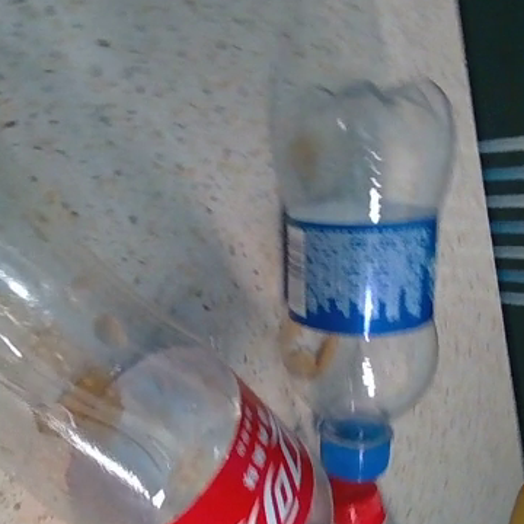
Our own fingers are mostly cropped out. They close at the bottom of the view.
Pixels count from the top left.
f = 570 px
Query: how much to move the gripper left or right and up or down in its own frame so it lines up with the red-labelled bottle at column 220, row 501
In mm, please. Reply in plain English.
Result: In gripper coordinates, pointing the fingers straight at the red-labelled bottle at column 220, row 501 calls for a shift of 2 mm left and 38 mm down.
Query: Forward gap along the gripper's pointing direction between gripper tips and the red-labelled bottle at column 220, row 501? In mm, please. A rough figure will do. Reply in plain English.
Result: The approach depth from the fingertips to the red-labelled bottle at column 220, row 501 is about 38 mm.
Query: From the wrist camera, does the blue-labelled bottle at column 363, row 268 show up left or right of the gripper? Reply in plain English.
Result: To bring the tool in line with the blue-labelled bottle at column 363, row 268, nudge it right.
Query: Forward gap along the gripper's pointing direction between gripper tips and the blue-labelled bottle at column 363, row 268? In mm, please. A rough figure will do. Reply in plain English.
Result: The approach-axis offset between the TCP and the blue-labelled bottle at column 363, row 268 is 115 mm.
